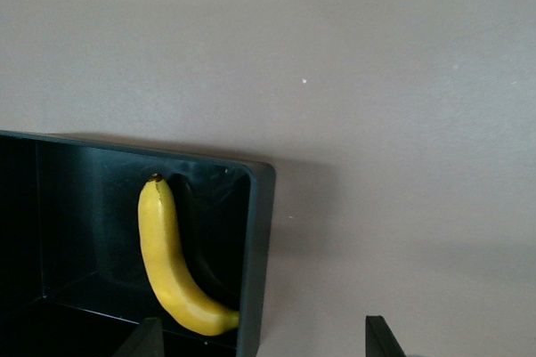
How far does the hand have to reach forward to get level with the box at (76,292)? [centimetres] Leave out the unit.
26.1

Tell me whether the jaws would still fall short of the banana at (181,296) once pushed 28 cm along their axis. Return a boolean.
False

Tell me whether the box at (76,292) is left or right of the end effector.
left

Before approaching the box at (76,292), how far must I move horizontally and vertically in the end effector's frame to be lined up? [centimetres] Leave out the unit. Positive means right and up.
[-25.3, -9.0]

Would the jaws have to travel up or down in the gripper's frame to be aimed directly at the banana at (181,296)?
down

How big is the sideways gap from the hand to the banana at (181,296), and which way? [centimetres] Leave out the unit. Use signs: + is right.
-9.7

